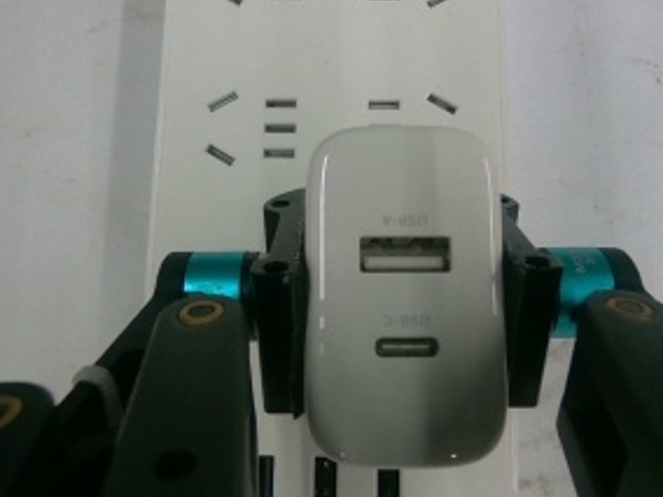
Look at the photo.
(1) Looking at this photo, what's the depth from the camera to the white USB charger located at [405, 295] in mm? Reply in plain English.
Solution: Somewhere near 85 millimeters.
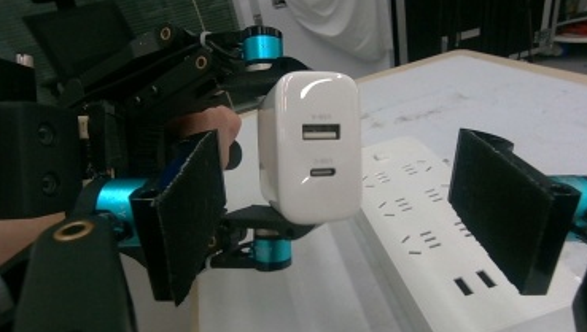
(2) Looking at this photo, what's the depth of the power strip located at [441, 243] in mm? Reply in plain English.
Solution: Somewhere near 219 millimeters.
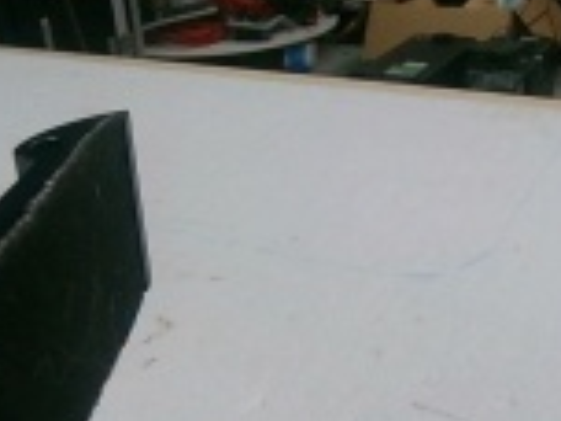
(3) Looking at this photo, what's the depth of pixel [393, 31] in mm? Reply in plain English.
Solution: Somewhere near 2588 millimeters.
